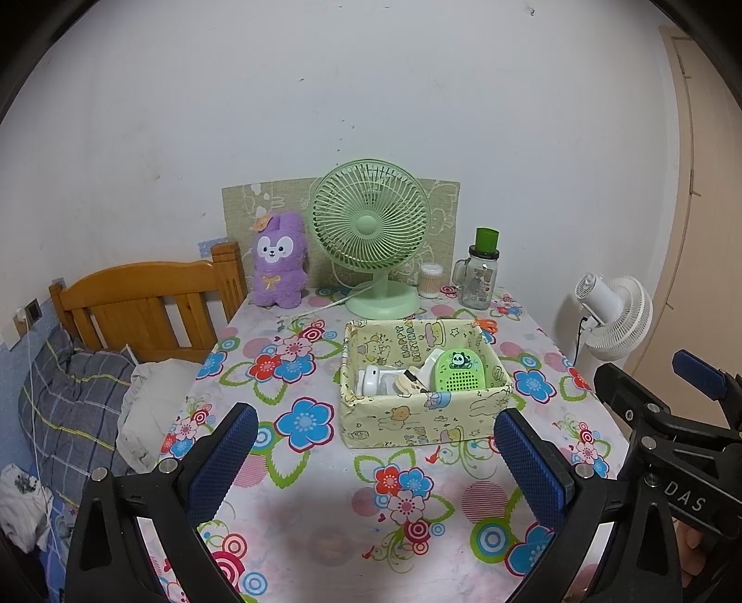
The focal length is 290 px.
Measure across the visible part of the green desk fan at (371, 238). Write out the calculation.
Actual size ≈ 19.6 cm
Endpoints: (312, 232), (420, 244)
Apparent size = sqrt((420 - 312)^2 + (244 - 232)^2) = 109 px
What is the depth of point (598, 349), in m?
0.67
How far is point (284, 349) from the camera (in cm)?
50.8
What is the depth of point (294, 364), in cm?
47.2
